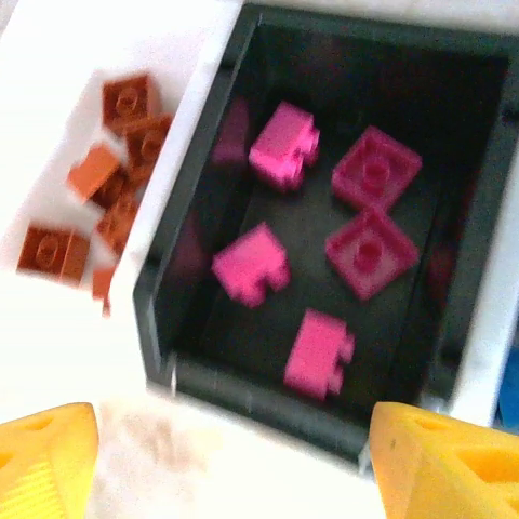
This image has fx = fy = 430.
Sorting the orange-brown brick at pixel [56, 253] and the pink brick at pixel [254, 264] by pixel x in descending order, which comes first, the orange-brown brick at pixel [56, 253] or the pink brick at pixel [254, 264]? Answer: the pink brick
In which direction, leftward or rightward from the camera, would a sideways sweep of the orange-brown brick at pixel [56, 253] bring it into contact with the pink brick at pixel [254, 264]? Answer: rightward
